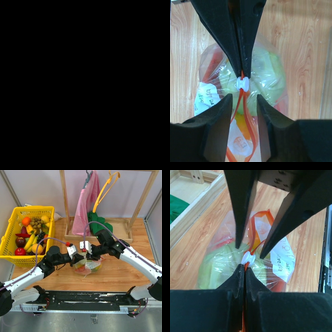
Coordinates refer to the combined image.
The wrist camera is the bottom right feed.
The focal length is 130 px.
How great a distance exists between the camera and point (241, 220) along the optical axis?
0.116 metres

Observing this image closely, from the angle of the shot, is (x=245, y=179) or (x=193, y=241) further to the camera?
(x=193, y=241)

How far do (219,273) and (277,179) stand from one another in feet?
0.367

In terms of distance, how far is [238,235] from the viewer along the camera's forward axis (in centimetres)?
13.4

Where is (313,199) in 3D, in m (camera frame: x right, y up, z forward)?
(0.038, 0.031, 0.081)

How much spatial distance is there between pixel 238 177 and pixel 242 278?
71mm

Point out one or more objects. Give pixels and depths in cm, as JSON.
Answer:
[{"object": "white slider", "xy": [248, 258], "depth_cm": 13.7}, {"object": "zipper", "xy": [252, 232], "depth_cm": 18.3}]

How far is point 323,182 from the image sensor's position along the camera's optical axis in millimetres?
68

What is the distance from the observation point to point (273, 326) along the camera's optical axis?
0.095ft

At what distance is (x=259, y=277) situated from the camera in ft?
0.499

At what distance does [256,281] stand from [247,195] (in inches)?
2.47

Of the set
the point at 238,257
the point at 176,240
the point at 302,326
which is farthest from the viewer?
the point at 176,240

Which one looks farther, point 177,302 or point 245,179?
point 245,179

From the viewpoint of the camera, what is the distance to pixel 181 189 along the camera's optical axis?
0.524 metres

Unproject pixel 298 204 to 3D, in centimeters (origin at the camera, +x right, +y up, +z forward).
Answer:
(3.1, 3.1, 8.8)

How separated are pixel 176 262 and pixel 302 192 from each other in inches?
14.84

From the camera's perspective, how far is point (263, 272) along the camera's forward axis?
15.5 cm

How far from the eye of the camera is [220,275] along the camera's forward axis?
14.9 centimetres
